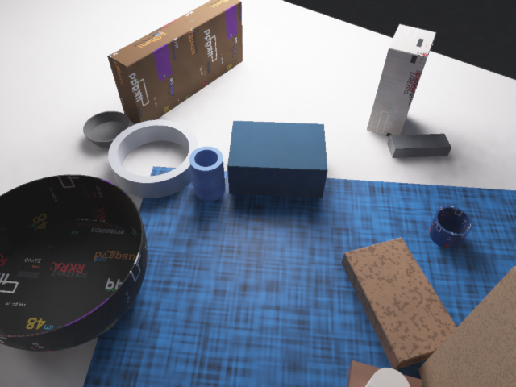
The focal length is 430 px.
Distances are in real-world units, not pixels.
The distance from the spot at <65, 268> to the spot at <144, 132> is 17.3 centimetres.
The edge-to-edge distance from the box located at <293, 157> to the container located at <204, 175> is 0.4 centimetres.
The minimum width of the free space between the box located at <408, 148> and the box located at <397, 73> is 0.6 centimetres.
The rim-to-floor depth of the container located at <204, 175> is 4.0 centimetres.
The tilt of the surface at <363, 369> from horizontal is 0°.
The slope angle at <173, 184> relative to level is 90°.
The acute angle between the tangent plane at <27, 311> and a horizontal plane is 0°.
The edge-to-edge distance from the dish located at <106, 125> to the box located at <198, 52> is 0.5 centimetres.
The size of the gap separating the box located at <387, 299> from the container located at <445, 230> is 3.6 centimetres.
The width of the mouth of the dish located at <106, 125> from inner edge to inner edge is 5.0 centimetres.
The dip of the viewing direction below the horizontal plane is 51°.
